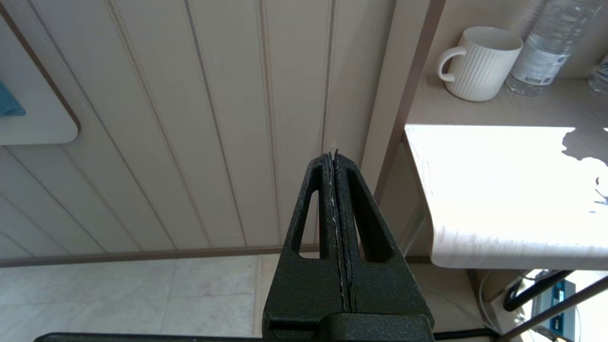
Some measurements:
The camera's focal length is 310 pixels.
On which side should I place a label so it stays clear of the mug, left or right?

left

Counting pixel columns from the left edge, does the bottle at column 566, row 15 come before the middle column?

no

